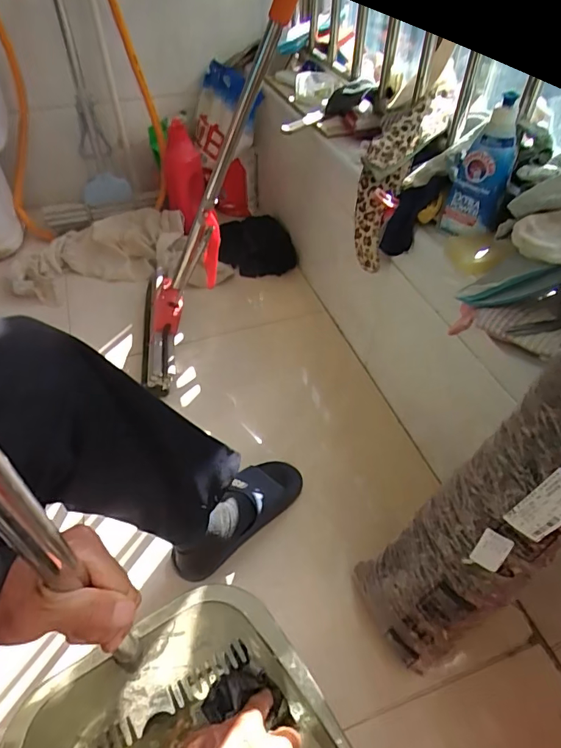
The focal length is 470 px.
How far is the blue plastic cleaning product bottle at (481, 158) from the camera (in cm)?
65.6
